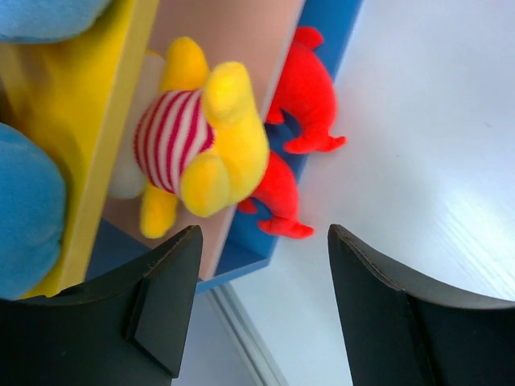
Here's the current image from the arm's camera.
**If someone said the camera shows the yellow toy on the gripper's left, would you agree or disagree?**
agree

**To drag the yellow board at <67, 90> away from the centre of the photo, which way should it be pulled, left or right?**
left

